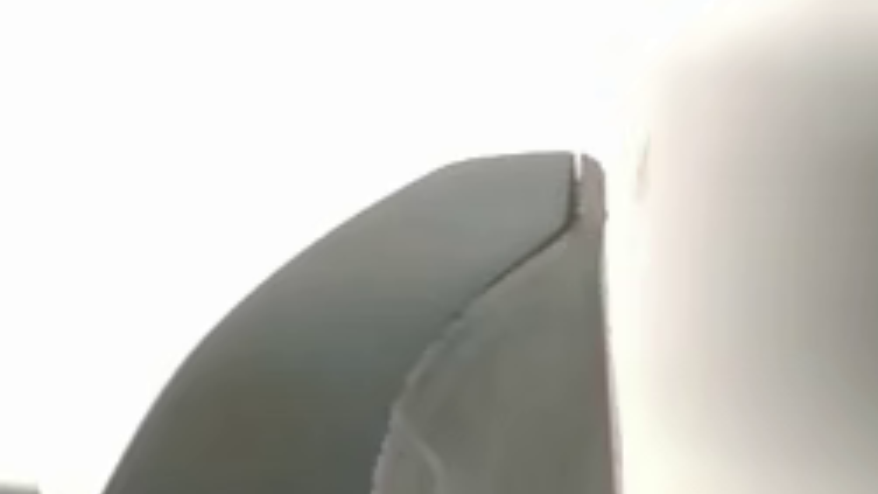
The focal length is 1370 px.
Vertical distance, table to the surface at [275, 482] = 20.8 centimetres
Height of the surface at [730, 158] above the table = 0.0 centimetres
